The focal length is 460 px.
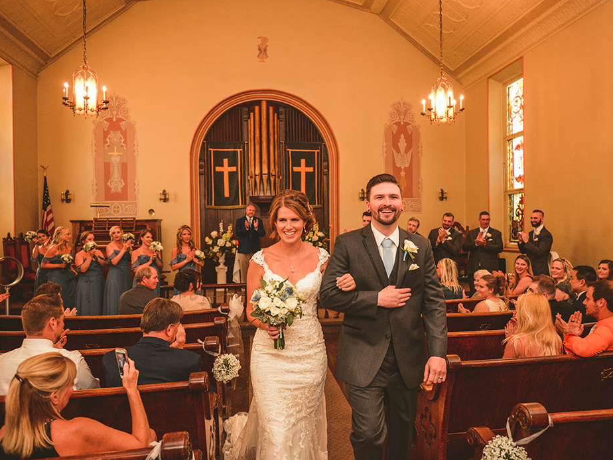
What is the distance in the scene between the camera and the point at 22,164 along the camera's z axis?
29.8 ft

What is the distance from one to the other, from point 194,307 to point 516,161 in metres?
7.36

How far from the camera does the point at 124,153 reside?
9.97m

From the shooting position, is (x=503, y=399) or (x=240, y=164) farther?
(x=240, y=164)

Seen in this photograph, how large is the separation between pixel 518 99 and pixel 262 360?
27.9 ft

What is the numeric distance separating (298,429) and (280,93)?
8.75m

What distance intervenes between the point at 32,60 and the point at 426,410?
9892 millimetres

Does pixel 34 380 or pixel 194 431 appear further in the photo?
pixel 194 431

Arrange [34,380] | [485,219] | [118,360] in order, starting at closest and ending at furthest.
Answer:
[34,380], [118,360], [485,219]

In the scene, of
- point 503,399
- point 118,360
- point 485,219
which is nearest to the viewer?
point 118,360

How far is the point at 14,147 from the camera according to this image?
28.9ft

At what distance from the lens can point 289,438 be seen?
2.73 meters

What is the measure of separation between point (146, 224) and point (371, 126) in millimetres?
5316

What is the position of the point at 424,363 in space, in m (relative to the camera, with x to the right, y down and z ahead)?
(0.63, 0.71, 2.45)

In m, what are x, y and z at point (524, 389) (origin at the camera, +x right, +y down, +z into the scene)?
(1.26, 0.92, 2.62)

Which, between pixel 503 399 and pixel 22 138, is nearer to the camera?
pixel 503 399

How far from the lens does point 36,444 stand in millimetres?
1736

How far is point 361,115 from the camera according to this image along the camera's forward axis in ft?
34.6

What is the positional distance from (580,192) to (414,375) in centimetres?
609

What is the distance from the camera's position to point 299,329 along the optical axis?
2926 millimetres

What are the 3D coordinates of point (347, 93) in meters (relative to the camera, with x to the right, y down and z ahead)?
(0.95, -3.10, 10.51)

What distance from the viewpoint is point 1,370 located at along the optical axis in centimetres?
262

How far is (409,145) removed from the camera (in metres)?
10.7
